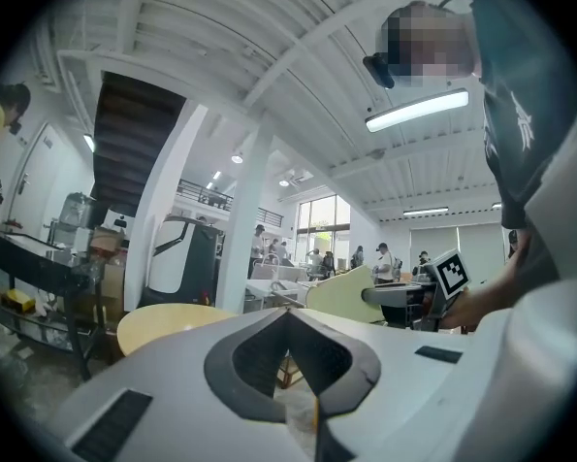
(1) What's the depth to point column 266, row 101? No need to be exact.
Solution: 1.4 m
(2) Which would the camera see as farther away: point column 409, row 296 or point column 383, row 194?
Solution: Point column 383, row 194
(3) What distance separates point column 294, row 127 from the camera? No need to be exact.
Solution: 1.8 m
(4) Roughly how far is point column 383, row 194 from point column 229, row 188 in the actual scene? No need to be exact.
Solution: 6.7 m
